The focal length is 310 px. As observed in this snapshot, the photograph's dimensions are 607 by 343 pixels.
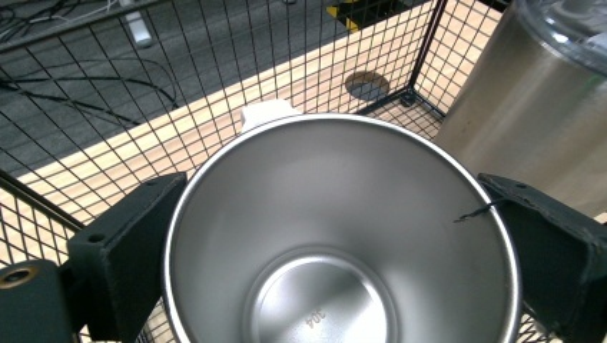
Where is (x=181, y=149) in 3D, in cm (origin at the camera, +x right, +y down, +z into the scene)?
(-11.7, -2.1, 29.6)

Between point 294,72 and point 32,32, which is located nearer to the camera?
point 294,72

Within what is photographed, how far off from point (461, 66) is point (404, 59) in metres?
0.066

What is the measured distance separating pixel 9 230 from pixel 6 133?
116.4 centimetres

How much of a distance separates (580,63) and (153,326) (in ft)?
0.860

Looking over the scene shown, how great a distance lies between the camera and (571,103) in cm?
10.5

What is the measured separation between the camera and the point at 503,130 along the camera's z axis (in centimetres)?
13.0

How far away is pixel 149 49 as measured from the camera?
1.356 m

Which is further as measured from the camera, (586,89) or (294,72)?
(294,72)

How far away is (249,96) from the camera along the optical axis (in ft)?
1.108

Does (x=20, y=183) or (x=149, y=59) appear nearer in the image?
(x=20, y=183)

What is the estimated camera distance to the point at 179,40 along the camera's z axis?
138.8 centimetres

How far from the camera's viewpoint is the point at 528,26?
0.109m

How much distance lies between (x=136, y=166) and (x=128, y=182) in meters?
0.017

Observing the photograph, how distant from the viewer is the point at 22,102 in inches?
45.42

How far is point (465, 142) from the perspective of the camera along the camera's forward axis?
0.151 meters

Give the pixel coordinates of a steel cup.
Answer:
[337, 236]

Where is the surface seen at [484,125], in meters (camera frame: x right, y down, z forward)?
(0.080, -0.021, 0.137)
